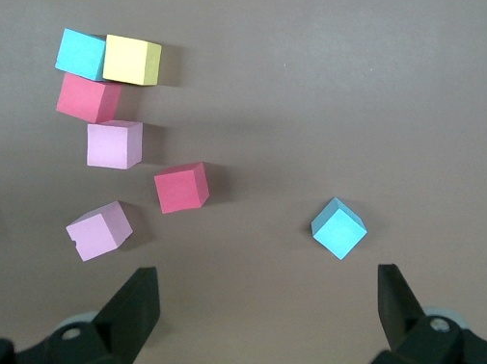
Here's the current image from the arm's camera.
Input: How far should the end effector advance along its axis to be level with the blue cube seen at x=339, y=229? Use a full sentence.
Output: Ignoring sideways offset, the blue cube seen at x=339, y=229 is ahead of the fingertips along the gripper's pointing direction by 15in.
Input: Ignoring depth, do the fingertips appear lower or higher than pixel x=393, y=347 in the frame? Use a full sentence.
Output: The fingertips are higher in the frame.
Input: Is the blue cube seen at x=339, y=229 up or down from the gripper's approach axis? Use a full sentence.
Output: To aim directly at the blue cube seen at x=339, y=229, the end effector must shift, in its own frame, down.
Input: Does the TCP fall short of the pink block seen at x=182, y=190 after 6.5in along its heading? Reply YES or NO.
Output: YES.
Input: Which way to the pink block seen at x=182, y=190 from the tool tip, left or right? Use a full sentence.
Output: Horizontally, the pink block seen at x=182, y=190 is offset from the gripper to the left.
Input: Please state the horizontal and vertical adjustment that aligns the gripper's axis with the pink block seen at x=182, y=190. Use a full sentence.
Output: The sideways and vertical offset from the gripper's axis to the pink block seen at x=182, y=190 is 6in to the left and 3in down.
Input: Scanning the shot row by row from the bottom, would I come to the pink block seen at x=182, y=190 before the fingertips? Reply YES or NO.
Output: NO.
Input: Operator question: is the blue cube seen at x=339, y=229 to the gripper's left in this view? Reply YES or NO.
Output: NO.
